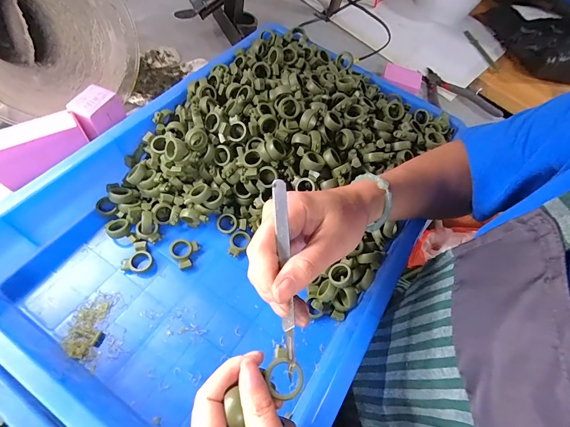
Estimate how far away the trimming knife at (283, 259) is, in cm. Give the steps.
Edge pixels: (278, 179), (291, 378)
True size across the view ≈ 13.6 cm
Size in pixels = √((291 − 278)² + (378 − 179)²) = 199 px
Focal length ≈ 310 px
Depth = focal length × true size ÷ size in pixels = 310 × 13.6 ÷ 199 = 21.2 cm
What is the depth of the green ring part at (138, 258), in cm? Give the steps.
Edge pixels: (137, 241), (137, 273)
True size across the view ≈ 3.8 cm
Size in pixels = 273 − 241 = 32 px
Depth = focal length × true size ÷ size in pixels = 310 × 3.8 ÷ 32 = 36.8 cm
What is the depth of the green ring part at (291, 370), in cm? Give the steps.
Edge pixels: (280, 345), (280, 401)
True size across the view ≈ 3.9 cm
Size in pixels = 401 − 345 = 56 px
Depth = focal length × true size ÷ size in pixels = 310 × 3.9 ÷ 56 = 21.6 cm
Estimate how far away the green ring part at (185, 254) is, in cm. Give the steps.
Edge pixels: (184, 239), (184, 270)
True size across the view ≈ 3.8 cm
Size in pixels = 270 − 239 = 31 px
Depth = focal length × true size ÷ size in pixels = 310 × 3.8 ÷ 31 = 38.0 cm
